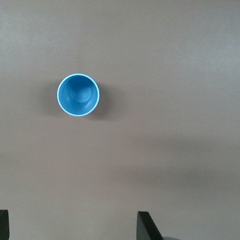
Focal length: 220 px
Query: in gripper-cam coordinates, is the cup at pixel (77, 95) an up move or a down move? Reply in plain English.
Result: Shift up, then it points at the cup at pixel (77, 95).
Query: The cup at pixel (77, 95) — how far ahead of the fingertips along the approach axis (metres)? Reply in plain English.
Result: 0.350 m more.
